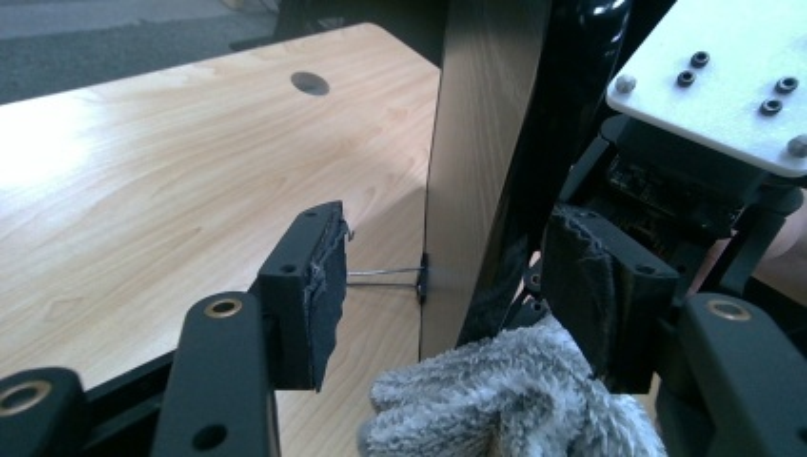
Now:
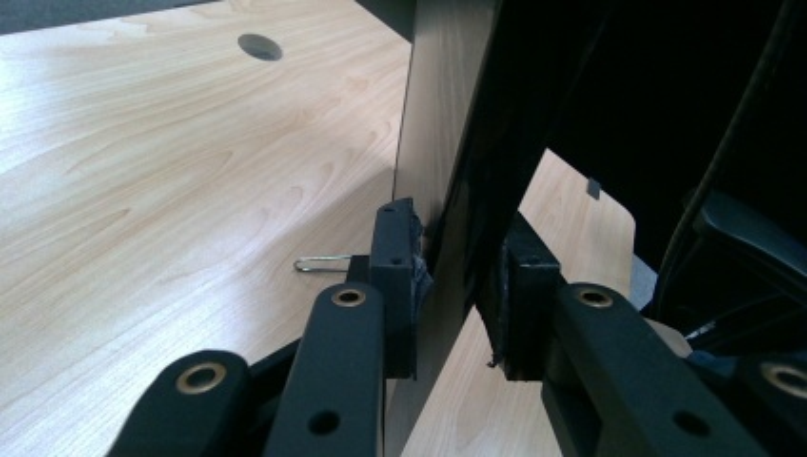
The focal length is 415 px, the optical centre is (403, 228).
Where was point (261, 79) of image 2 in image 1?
[311, 112]
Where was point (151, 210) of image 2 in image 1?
[218, 229]
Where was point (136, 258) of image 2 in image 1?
[206, 270]
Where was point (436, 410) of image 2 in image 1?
hidden
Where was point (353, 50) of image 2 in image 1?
[393, 83]
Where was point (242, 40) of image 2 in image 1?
[294, 78]
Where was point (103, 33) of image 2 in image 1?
[180, 77]
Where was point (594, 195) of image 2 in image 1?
hidden
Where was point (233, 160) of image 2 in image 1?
[286, 185]
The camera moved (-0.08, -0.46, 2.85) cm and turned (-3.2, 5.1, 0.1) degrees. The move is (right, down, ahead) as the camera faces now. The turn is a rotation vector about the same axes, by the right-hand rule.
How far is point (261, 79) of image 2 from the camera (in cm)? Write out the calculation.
Match in image 1: (311, 112)
Lens distortion: small
With the camera's turn undone = (311, 112) rotated by (3.2, -5.1, -0.1) degrees = (269, 84)
Disparity in x = 269 − 261 = 8 px, too small to triangulate
Estimated depth ≈ 43.1 cm
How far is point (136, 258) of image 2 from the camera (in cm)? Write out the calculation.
Match in image 1: (206, 270)
Lens distortion: small
With the camera's turn undone = (206, 270) rotated by (3.2, -5.1, -0.1) degrees = (160, 249)
Disparity in x = 160 − 136 = 24 px
Pixels from centre = 160 − 403 = -243 px
Depth = (focal length × move right − pixels from centre × move ahead) ÷ disparity = (415 × (-0.08) − (-243) × 2.85) ÷ 24 = (-33.2 − (-692.55)) ÷ 24 = 659.35 ÷ 24 = 27.5 cm
